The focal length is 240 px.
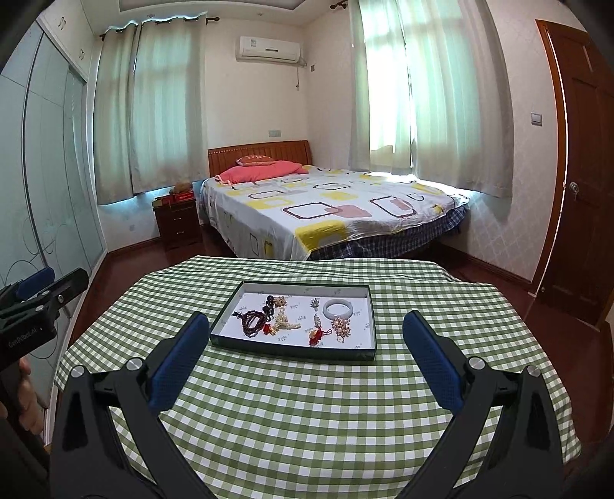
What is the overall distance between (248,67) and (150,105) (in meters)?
1.318

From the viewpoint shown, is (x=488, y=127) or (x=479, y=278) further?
(x=479, y=278)

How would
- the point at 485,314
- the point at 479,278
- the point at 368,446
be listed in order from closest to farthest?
the point at 368,446, the point at 485,314, the point at 479,278

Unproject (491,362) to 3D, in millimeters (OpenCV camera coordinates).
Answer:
(373, 231, 324)

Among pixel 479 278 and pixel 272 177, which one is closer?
pixel 479 278

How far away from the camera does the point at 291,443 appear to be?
254 mm

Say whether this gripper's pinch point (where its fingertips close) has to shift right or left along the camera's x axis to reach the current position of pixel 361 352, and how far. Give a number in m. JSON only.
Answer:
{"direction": "right", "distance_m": 0.097}

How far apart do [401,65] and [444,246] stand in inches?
64.38

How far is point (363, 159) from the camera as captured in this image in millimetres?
2215

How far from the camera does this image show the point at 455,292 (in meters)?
0.552

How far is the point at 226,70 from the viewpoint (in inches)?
85.67

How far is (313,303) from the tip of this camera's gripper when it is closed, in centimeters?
45.0

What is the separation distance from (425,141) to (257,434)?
201.5cm

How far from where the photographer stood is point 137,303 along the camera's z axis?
22.35 inches

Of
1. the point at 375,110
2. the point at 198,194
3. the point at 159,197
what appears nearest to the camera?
the point at 375,110

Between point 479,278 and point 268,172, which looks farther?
point 268,172

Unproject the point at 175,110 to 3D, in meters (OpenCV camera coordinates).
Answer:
(-1.443, -1.508, 1.993)

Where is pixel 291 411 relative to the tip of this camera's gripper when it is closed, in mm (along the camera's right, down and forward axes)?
(-25, 222, 179)

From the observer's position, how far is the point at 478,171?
1.308m

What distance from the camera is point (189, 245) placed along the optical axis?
89.71 inches

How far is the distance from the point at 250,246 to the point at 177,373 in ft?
4.053

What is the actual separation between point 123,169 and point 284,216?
2.109 m

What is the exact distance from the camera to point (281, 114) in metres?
2.789

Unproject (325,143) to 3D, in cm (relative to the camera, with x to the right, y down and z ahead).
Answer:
(24.7, -131.7, 278.7)

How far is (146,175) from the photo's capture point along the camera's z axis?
6.656 feet

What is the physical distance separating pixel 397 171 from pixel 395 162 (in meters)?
0.080

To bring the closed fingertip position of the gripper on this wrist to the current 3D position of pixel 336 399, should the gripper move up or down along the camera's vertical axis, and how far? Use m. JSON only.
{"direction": "down", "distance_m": 0.210}
